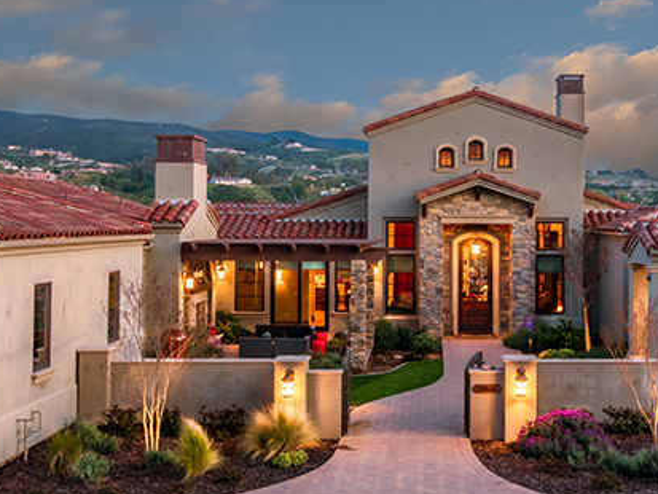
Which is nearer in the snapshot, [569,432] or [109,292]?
[569,432]

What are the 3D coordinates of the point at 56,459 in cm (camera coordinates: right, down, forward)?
(-377, 298, 1059)

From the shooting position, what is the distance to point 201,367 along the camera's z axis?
42.0ft

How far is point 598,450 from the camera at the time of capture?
10.1 m

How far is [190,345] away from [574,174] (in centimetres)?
1522

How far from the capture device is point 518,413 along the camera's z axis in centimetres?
1136

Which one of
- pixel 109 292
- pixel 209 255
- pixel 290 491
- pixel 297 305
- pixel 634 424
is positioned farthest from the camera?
pixel 297 305

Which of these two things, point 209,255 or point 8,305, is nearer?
point 8,305

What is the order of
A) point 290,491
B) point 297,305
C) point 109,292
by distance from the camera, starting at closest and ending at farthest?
point 290,491 < point 109,292 < point 297,305

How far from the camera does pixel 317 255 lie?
64.8 feet

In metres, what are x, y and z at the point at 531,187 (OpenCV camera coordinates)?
(7.03, -2.07, 23.01)

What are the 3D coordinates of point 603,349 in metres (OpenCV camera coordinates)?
(7.68, 2.91, 18.49)

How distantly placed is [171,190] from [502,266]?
10.9 metres

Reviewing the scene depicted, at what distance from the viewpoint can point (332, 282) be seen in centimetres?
2340

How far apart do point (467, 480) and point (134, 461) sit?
5148 mm

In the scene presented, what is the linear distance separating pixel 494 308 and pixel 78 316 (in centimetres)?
1394

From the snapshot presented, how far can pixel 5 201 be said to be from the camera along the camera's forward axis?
1317 cm

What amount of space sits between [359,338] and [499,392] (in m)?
8.01

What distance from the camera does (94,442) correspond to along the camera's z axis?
1181 cm

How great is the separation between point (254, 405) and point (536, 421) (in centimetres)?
494

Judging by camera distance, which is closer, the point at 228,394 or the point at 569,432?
the point at 569,432

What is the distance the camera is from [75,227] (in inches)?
512

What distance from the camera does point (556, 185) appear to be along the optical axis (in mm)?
22865
